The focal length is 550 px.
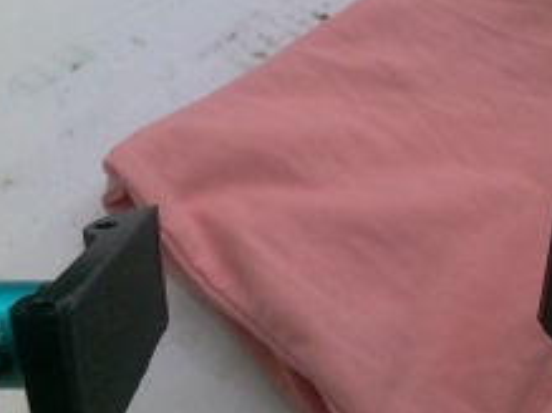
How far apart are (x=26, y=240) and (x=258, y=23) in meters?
0.156

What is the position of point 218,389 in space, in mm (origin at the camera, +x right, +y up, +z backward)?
(-18, -58, -173)

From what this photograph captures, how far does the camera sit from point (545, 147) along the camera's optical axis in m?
0.242

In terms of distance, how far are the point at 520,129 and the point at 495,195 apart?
50mm

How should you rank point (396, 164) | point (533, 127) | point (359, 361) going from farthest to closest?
1. point (533, 127)
2. point (396, 164)
3. point (359, 361)

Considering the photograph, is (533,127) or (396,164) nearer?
(396,164)

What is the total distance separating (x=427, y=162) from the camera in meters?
0.228

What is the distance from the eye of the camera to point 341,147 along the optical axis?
0.225 metres

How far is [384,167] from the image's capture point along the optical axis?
0.222 meters

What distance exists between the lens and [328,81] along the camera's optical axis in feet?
0.824

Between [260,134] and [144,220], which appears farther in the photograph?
[260,134]

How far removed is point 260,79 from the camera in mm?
248

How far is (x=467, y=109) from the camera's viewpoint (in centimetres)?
25.4

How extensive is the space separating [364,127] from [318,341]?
110mm

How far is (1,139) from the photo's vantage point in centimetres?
23.2

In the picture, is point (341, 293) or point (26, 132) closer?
point (341, 293)

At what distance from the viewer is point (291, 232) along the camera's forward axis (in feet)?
0.615

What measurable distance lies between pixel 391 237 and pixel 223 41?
0.460 ft

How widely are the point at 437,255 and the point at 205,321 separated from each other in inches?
3.35

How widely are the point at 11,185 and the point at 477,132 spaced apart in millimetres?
197

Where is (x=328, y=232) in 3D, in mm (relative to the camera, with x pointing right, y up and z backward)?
(19, -9, -190)

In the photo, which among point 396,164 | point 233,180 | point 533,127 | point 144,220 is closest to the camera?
point 144,220

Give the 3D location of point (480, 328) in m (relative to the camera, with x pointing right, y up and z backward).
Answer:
(0.067, -0.040, -0.175)
